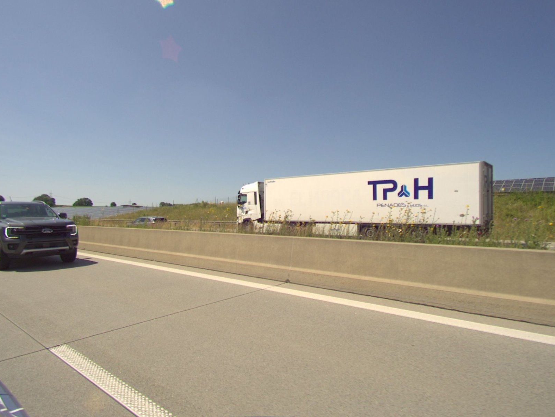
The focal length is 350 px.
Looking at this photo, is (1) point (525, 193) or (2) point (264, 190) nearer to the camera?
(1) point (525, 193)

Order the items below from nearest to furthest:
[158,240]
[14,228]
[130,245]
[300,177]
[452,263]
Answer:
[452,263], [158,240], [130,245], [14,228], [300,177]

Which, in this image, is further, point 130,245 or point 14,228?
point 14,228

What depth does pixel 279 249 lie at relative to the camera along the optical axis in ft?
23.9

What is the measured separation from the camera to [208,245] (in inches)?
344

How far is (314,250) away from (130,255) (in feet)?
22.5

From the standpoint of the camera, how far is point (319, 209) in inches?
863

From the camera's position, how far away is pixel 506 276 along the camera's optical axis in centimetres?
481

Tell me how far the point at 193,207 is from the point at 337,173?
35177 millimetres

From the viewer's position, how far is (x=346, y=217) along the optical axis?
758 centimetres

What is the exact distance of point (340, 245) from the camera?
21.1ft

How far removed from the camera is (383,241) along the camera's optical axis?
6.95 metres

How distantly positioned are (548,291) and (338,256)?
2999 mm

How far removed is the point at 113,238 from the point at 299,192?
13.3m

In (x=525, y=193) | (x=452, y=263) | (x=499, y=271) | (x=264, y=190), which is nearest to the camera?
(x=499, y=271)

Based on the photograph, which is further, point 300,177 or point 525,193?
point 300,177

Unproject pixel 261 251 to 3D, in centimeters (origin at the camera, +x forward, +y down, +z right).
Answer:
(756, 91, -36)

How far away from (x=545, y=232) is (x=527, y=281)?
92cm

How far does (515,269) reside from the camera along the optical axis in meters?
4.77

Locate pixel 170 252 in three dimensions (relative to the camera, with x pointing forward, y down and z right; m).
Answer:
(9.67, 1.21, -3.03)

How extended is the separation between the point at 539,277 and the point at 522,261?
26 centimetres

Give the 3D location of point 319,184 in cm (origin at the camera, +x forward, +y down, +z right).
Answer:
(2197, -147, 264)

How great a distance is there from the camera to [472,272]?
5070 mm
